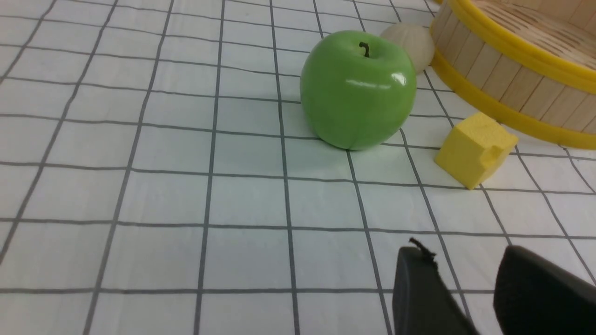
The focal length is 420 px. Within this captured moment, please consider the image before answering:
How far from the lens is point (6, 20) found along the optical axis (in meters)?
0.330

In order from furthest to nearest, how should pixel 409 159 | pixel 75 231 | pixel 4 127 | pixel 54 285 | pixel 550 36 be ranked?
pixel 550 36 → pixel 409 159 → pixel 4 127 → pixel 75 231 → pixel 54 285

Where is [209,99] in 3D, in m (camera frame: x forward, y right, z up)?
(0.310, -0.067, 0.054)

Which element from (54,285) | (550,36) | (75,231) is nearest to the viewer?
(54,285)

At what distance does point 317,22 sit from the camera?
0.424 m

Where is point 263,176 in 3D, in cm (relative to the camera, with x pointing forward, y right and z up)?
(26.9, -2.4, -0.2)

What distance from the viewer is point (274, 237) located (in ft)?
0.787

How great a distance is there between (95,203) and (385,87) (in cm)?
18.1

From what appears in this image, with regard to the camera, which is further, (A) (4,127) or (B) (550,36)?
(B) (550,36)

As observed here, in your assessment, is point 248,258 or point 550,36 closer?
point 248,258

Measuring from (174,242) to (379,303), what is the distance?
114mm

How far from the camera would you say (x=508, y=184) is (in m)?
0.310

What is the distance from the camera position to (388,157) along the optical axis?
12.02 inches

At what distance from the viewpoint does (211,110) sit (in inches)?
11.91

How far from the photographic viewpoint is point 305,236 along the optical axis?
244mm

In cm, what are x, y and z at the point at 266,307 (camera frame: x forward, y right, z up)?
(21.1, -1.7, -6.8)

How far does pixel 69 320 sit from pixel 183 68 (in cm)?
20.5

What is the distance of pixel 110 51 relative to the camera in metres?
0.327

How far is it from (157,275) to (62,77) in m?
0.174

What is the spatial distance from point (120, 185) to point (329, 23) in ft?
0.910

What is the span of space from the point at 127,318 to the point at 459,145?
0.228 m

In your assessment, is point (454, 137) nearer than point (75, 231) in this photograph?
No

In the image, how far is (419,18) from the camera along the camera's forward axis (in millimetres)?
476
